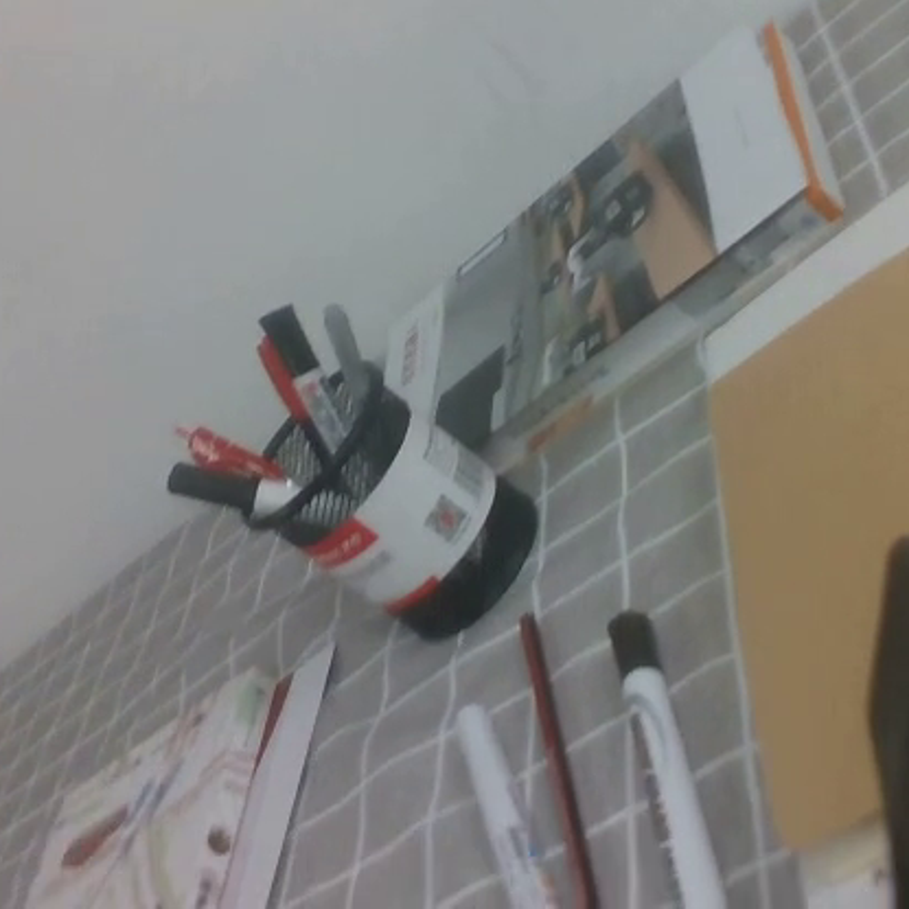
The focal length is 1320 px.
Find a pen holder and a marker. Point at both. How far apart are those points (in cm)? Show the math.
Pen holder: pixel (401, 515), depth ≈ 53.7 cm
Marker: pixel (631, 629), depth ≈ 45.1 cm
Offset across the image ≈ 8.9 cm
Depth offset = 53.7 − 45.1 = 8.6 cm
Total distance = √(offset across the image² + depth offset²) = √(8.9² + 8.6²) = 12.4 cm
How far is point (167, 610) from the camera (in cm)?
86.7
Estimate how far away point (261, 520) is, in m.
0.542
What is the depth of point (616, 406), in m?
0.587
